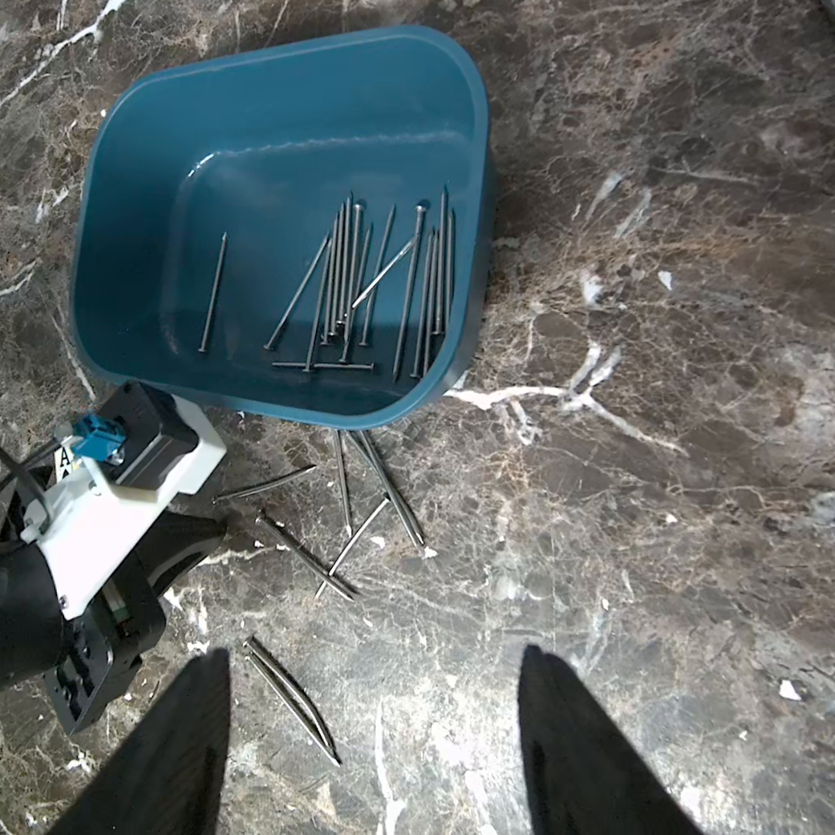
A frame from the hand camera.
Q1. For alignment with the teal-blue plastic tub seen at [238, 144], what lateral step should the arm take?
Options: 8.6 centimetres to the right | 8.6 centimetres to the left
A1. 8.6 centimetres to the left

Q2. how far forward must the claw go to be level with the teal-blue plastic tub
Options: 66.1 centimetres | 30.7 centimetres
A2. 30.7 centimetres

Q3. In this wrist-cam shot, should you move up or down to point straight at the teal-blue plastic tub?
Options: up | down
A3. up

